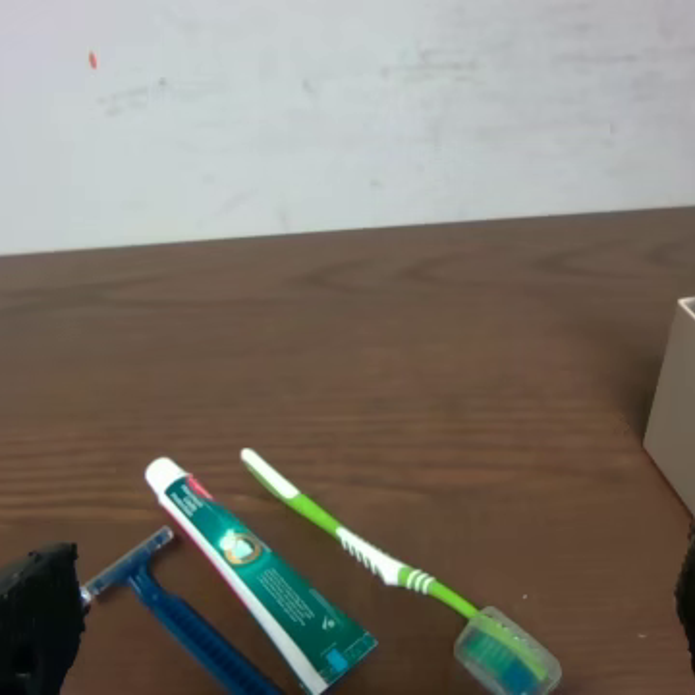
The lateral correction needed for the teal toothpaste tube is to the left.
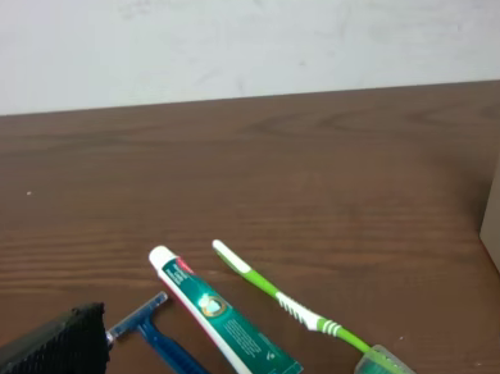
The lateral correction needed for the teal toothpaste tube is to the left.
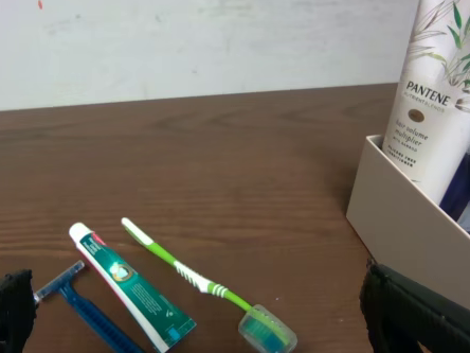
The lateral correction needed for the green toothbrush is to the right.
